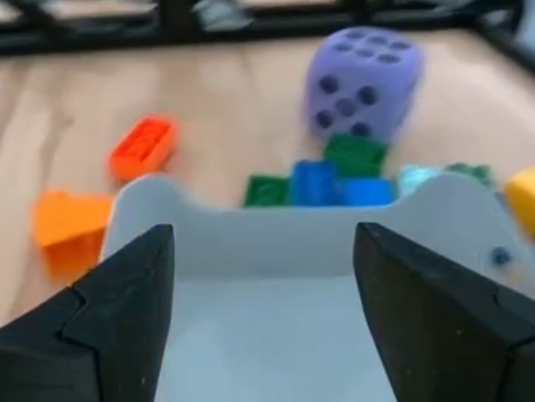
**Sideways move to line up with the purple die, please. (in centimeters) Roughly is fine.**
right: 10 cm

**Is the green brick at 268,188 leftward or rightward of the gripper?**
right

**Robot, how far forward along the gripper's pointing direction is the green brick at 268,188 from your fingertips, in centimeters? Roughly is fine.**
around 22 cm

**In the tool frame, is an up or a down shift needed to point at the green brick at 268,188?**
down

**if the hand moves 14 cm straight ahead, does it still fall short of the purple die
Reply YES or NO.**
YES

